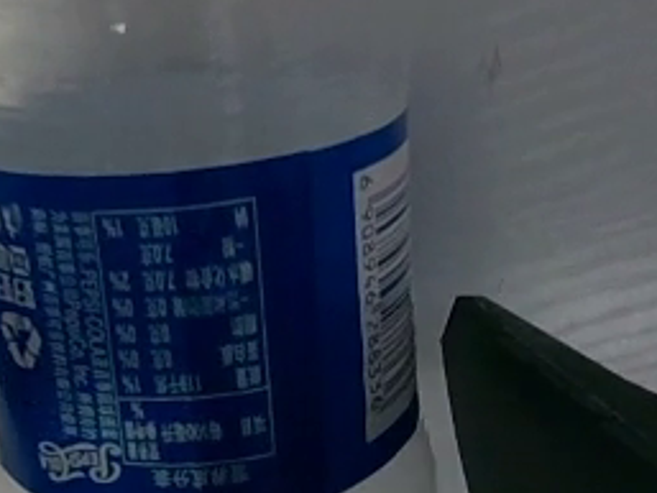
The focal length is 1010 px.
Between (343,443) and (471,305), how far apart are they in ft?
0.115

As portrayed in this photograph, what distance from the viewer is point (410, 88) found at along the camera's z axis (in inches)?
6.15

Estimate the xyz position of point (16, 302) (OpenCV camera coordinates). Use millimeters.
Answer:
(-34, 6, 108)

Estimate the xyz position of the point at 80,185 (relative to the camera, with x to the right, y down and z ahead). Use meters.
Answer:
(-0.025, -0.006, 0.099)

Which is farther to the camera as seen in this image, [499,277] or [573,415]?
[499,277]

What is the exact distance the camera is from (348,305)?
11.1 cm

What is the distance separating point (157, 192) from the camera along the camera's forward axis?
9.9 centimetres

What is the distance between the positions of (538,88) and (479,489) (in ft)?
0.199

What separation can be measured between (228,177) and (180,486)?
35 mm

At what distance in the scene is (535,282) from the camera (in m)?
0.168

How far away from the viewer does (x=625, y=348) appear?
0.172 m

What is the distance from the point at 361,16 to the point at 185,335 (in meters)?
0.069

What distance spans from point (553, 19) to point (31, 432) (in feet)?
0.316

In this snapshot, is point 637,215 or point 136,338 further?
point 637,215

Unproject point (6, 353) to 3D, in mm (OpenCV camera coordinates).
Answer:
(-37, 12, 112)

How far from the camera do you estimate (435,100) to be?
0.157 meters

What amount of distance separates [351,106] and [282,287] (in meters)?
0.021

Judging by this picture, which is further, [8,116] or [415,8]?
[415,8]

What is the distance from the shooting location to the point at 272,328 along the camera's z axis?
10.6 cm

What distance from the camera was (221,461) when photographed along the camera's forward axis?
109 mm

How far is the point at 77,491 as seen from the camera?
4.45 inches
